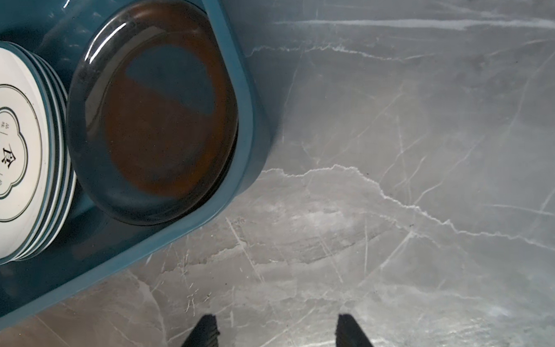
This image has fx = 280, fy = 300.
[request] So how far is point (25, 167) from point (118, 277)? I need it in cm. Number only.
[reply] 12.0
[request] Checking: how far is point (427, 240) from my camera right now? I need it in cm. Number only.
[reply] 17.2
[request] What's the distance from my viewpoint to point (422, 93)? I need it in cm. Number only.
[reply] 17.2
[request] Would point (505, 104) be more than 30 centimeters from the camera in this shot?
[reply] No.
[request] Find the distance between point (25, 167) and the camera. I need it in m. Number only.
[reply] 0.242
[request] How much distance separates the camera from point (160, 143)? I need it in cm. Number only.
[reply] 20.6
